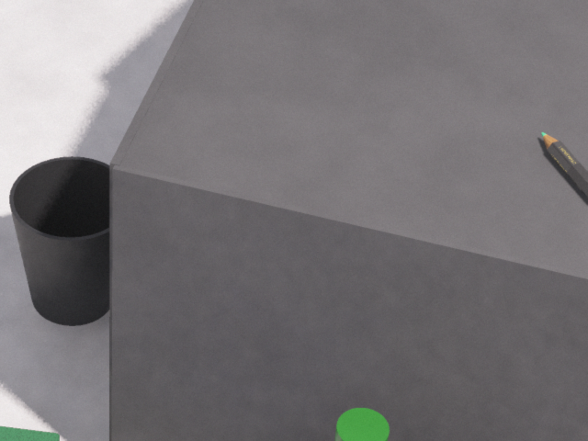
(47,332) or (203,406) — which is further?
(47,332)

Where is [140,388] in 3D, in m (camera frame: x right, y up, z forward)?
(-0.098, -0.106, 1.153)

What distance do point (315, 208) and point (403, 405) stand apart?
0.154 meters

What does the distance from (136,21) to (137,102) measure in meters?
0.110

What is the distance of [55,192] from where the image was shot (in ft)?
4.329

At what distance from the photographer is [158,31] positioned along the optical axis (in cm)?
158.2

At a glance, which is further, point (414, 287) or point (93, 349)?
point (93, 349)

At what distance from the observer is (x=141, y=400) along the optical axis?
1.161 metres

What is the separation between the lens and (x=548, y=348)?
1.037 metres

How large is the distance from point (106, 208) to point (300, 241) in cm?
32.4

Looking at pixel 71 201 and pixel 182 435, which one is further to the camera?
pixel 71 201

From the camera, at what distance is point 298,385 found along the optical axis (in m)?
1.113

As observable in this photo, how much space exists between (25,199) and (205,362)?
0.248 metres

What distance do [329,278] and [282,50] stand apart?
0.159m

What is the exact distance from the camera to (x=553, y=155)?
1.057m

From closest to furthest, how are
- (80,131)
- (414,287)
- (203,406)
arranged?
1. (414,287)
2. (203,406)
3. (80,131)

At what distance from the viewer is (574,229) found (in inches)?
40.24

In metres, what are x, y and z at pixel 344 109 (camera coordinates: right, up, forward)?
(0.030, 0.066, 1.083)

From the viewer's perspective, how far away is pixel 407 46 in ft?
3.714

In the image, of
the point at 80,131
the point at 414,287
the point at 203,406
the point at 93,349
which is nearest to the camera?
the point at 414,287

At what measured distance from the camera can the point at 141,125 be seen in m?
1.060

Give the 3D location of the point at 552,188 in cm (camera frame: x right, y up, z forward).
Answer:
(14.9, 1.8, 104.5)

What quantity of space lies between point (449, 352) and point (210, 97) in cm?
20.6
